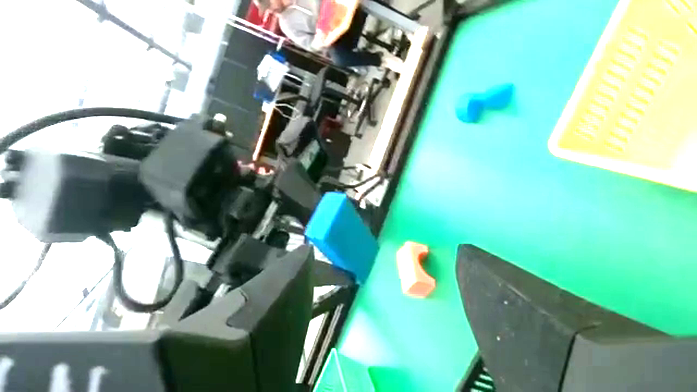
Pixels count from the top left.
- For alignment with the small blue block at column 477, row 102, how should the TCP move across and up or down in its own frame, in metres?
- 0.145 m to the right and 0.014 m up.
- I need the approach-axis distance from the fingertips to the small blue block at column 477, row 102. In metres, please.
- I'd say 0.349 m.
